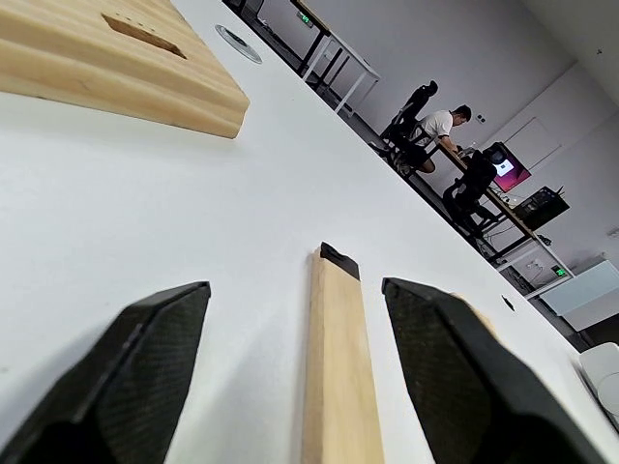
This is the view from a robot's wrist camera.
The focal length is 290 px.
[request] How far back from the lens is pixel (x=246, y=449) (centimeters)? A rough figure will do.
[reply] 10 centimeters
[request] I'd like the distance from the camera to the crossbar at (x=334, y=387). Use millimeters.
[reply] 122 millimeters
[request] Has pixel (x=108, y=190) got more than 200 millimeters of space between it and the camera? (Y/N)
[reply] N
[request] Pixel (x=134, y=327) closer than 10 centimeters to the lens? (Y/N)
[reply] Y
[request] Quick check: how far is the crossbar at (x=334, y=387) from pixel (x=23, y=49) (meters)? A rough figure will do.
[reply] 0.19 meters
